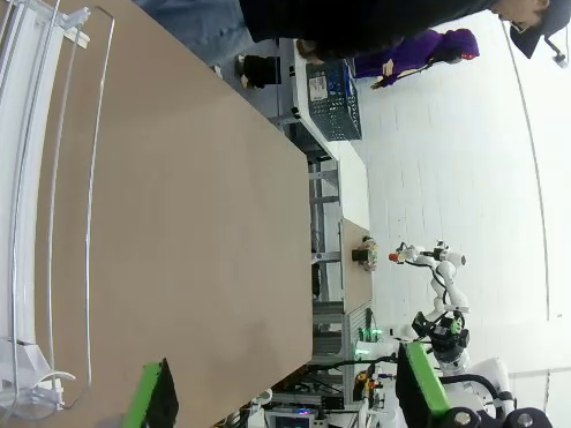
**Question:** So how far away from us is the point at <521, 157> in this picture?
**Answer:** 4048 millimetres

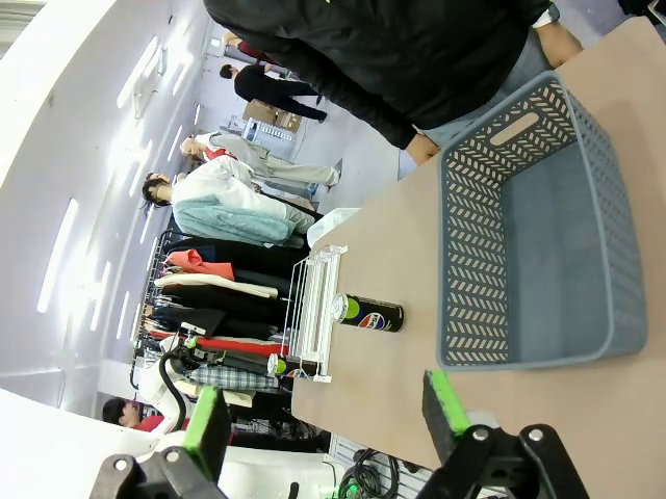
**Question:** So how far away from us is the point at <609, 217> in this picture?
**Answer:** 281 millimetres

